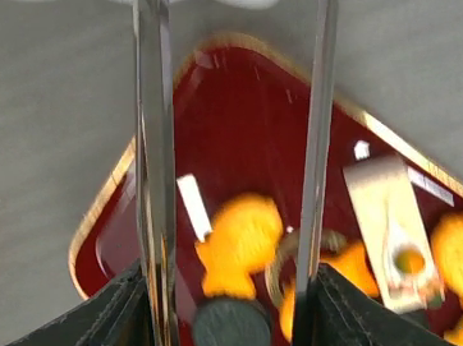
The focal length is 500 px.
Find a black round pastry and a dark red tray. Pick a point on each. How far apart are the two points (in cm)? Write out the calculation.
Black round pastry: at (232, 328), depth: about 27.5 cm
Dark red tray: at (239, 97), depth: about 25.1 cm
Difference across the image: about 12.1 cm
Depth difference = 27.5 - 25.1 = 2.4 cm
Straight-line distance = sqrt(difference across the image^2 + depth difference^2) = sqrt(12.1^2 + 2.4^2) = 12.3 cm
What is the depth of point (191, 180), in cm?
26.7
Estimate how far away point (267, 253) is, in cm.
25.9
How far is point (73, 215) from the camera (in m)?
0.286
